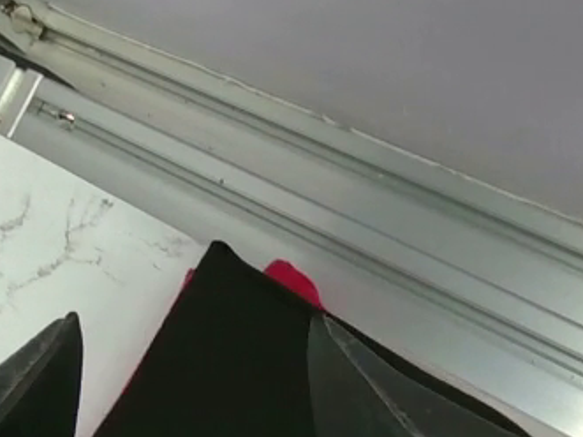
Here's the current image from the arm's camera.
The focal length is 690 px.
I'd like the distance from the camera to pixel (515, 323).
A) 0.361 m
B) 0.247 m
B) 0.247 m
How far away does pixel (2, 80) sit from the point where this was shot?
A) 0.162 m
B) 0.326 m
B) 0.326 m
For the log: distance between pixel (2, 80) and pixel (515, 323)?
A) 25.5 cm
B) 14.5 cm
A) 25.5 cm
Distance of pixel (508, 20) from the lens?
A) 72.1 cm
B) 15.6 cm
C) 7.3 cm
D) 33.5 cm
B) 15.6 cm
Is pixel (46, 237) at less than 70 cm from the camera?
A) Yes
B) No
A) Yes
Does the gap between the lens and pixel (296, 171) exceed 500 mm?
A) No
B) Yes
A) No
